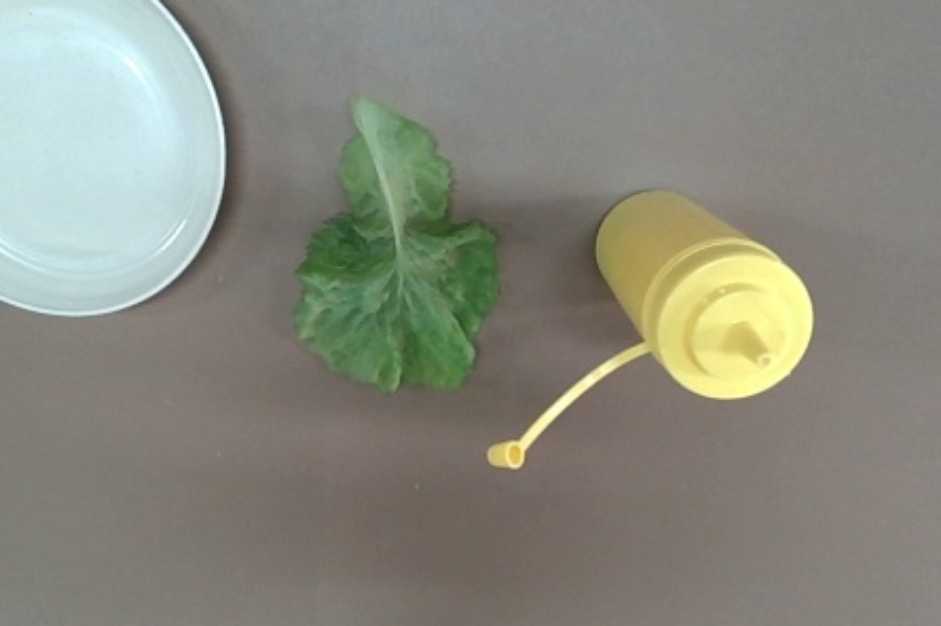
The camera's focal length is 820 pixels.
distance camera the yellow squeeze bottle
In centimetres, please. 31.8
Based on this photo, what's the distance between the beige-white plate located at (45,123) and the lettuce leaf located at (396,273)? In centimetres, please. 21.5
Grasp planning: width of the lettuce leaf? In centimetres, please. 11.1
